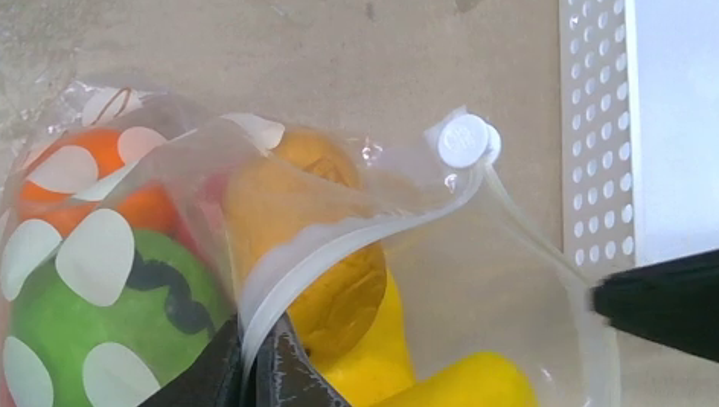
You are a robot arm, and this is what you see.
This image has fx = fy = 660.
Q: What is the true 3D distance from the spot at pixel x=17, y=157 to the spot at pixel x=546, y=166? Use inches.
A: 11.5 inches
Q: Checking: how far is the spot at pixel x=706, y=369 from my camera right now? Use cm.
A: 38.4 centimeters
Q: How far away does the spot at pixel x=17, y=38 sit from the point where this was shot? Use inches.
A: 13.5 inches
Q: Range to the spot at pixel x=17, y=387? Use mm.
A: 220 millimeters
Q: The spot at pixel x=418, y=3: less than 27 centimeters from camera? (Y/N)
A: N
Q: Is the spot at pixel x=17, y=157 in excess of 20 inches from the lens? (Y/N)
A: N
